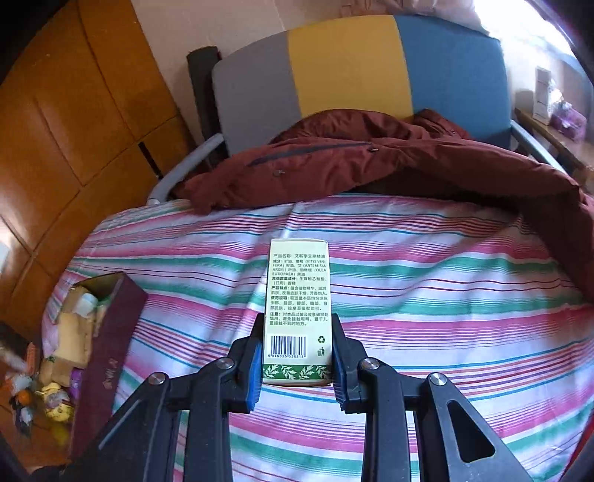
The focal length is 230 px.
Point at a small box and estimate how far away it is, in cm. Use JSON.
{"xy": [297, 320], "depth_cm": 9.7}
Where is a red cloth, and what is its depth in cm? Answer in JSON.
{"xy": [337, 151], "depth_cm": 26.1}
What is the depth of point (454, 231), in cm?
20.6
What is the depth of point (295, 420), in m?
0.140
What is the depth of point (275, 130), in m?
0.755
